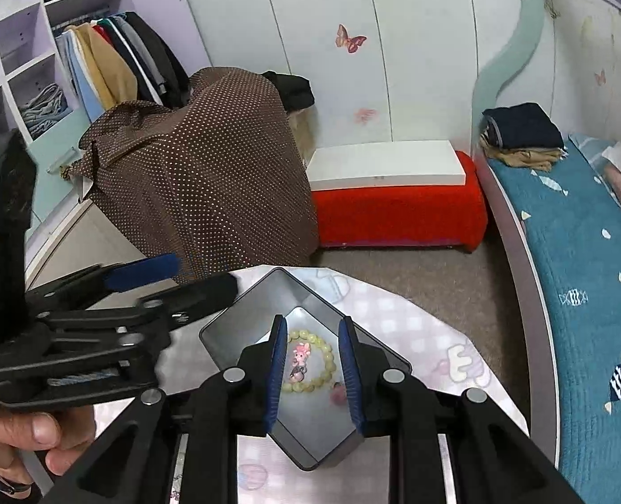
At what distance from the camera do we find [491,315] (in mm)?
868

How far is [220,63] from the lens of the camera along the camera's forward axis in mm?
990

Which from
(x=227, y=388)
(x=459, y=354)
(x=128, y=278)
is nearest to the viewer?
(x=227, y=388)

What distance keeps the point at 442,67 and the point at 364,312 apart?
110.0 cm

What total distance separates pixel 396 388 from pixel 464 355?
0.587 feet

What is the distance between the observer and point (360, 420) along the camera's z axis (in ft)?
0.221

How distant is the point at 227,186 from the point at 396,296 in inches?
20.16

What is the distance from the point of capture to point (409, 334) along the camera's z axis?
0.234 m

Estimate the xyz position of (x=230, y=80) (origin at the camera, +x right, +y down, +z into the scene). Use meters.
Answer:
(-0.242, -0.519, 0.691)

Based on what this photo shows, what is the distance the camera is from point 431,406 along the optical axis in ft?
0.206

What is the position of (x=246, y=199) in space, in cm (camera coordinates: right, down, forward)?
(-16.8, -13.7, 70.0)

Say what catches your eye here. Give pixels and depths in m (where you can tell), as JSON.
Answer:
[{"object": "teal cover", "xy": [588, 278]}, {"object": "red bench", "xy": [400, 215], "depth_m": 1.028}, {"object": "open wardrobe", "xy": [102, 64]}, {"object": "pink checked cloth", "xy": [405, 322], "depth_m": 0.243}, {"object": "open metal tin", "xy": [240, 318], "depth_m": 0.233}, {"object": "pale green bead bracelet", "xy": [327, 358]}]

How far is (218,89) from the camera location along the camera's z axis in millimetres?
645

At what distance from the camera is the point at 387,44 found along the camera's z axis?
2.718 feet

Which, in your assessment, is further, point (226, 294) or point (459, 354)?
point (459, 354)

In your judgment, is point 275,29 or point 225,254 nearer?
point 225,254

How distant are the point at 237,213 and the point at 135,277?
512 millimetres

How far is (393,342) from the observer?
23.3 centimetres
